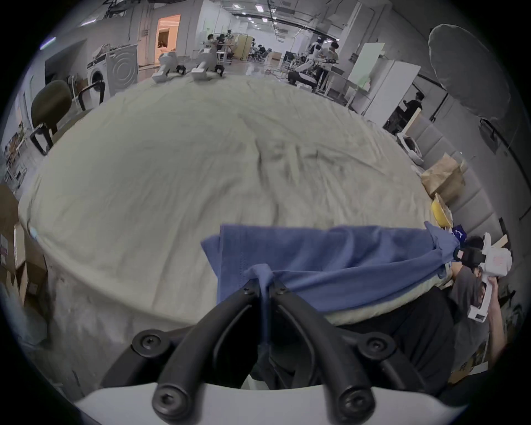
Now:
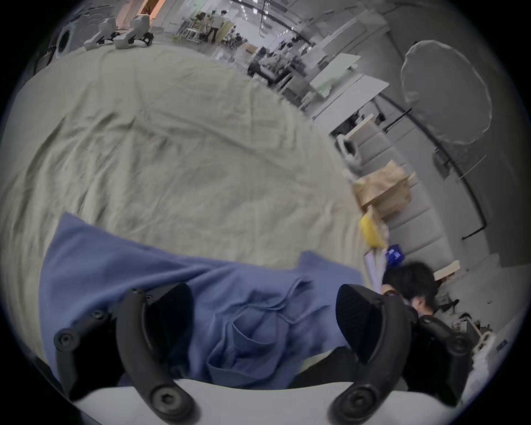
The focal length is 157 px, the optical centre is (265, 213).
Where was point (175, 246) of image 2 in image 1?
[375, 221]
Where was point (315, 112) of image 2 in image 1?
[363, 107]
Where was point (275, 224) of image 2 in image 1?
[397, 209]
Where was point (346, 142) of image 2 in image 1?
[405, 138]
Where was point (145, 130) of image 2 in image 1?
[328, 160]
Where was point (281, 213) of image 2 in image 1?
[397, 203]
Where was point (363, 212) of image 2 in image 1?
[432, 199]
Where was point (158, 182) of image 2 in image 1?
[355, 191]
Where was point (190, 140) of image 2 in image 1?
[349, 165]
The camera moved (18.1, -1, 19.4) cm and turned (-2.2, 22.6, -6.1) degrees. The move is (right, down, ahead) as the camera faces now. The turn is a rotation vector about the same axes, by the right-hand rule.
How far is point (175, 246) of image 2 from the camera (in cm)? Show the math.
Same point in image 1: (375, 221)
Lens distortion: too large to triangulate
Estimated depth ≈ 12.9 cm
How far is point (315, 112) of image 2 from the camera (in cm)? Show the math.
Same point in image 1: (363, 107)
Lens distortion: too large to triangulate
Estimated depth ≈ 313.5 cm
